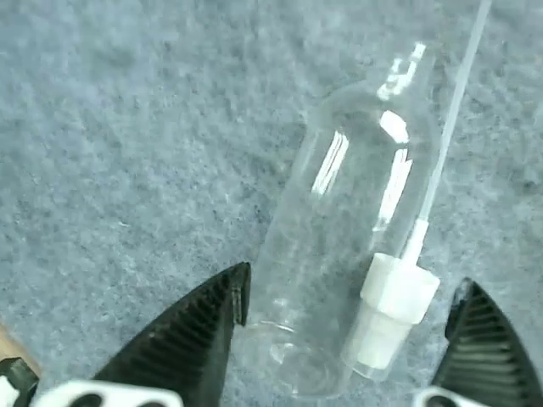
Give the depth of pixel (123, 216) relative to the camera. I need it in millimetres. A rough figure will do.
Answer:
146
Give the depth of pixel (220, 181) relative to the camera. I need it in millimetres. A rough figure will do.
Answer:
144
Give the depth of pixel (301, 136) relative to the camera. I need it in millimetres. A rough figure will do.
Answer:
143
